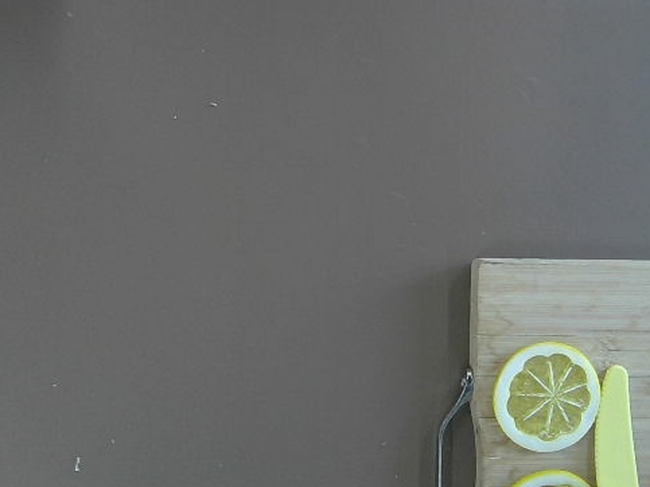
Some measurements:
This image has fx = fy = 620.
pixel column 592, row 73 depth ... 35 centimetres
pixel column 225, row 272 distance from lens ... 35 centimetres
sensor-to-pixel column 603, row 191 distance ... 35 centimetres
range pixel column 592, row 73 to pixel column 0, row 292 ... 35 centimetres
